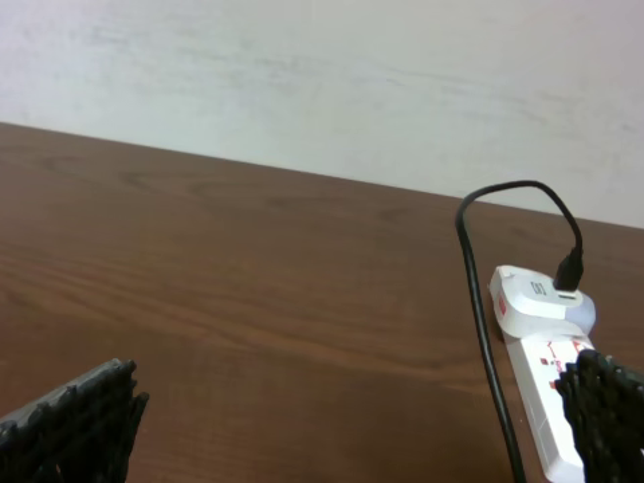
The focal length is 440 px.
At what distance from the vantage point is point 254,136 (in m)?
0.611

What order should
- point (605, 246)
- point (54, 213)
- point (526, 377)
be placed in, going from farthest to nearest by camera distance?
1. point (605, 246)
2. point (54, 213)
3. point (526, 377)

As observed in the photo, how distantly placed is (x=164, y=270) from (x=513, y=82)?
0.461 metres

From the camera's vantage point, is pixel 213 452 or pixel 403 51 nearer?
pixel 213 452

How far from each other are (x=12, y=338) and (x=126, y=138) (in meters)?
0.397

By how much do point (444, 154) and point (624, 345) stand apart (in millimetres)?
320

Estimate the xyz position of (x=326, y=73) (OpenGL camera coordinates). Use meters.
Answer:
(0.006, 0.216, -0.556)

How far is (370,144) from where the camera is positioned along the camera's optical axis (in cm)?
59.6

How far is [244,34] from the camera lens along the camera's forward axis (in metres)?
0.546

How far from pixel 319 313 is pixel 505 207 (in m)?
0.350

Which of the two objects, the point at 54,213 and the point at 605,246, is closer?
the point at 54,213

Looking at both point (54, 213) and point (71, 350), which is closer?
point (71, 350)

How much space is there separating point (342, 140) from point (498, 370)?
37.6 centimetres

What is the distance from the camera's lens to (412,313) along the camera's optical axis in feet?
1.244

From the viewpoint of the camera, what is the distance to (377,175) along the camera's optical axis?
0.616m

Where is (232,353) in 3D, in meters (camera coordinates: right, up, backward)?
(-0.065, -0.082, -0.323)

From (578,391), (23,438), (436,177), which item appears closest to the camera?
(23,438)

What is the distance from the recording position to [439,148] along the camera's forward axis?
58.5 cm

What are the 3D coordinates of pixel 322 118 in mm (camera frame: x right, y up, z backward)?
(1, 165, -586)

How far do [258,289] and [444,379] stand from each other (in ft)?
0.573

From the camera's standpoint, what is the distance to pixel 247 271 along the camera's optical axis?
1.350ft

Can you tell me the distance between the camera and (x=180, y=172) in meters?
0.588

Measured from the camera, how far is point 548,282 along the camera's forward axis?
0.348m
